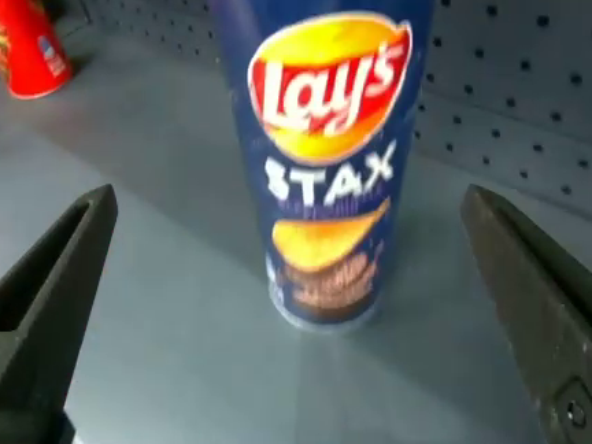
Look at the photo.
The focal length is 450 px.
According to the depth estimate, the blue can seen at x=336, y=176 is 0.155 m from the camera.
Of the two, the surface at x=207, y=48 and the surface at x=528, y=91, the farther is the surface at x=207, y=48.
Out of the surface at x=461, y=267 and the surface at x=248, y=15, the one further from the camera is the surface at x=461, y=267.
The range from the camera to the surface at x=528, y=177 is 0.305 m.
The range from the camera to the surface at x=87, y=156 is 0.356 m.
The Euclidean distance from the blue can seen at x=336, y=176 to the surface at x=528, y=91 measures 0.179 m.
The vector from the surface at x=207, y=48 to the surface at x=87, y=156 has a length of 0.152 m.
